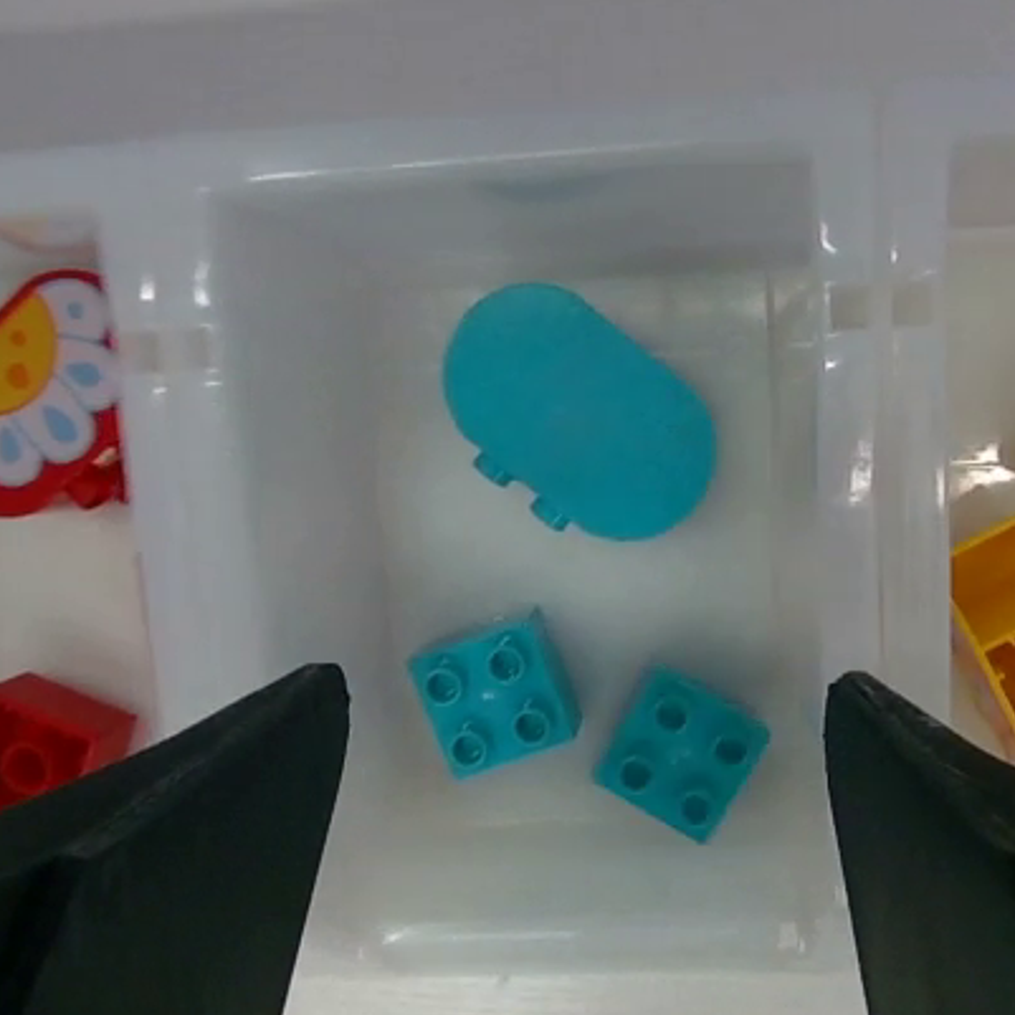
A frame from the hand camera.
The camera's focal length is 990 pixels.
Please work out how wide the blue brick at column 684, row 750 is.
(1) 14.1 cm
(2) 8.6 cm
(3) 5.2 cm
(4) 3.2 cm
(4)
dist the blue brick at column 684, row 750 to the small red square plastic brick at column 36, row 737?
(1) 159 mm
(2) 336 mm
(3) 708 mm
(1)
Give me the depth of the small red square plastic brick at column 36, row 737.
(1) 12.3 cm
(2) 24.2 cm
(2)
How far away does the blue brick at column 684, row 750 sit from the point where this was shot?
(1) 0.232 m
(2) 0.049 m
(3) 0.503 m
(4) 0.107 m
(1)
